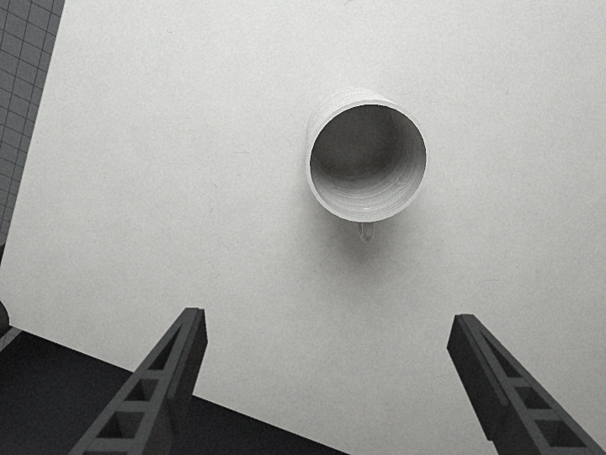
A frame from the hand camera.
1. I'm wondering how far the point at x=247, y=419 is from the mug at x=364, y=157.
0.534 m
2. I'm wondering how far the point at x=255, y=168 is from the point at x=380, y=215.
0.155 m
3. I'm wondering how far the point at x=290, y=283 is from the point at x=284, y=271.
0.017 m
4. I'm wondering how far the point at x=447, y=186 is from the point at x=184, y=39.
0.284 m
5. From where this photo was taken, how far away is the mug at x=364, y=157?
0.385 m
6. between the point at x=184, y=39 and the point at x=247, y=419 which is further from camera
The point at x=247, y=419
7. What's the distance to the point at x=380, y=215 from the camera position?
0.293 m
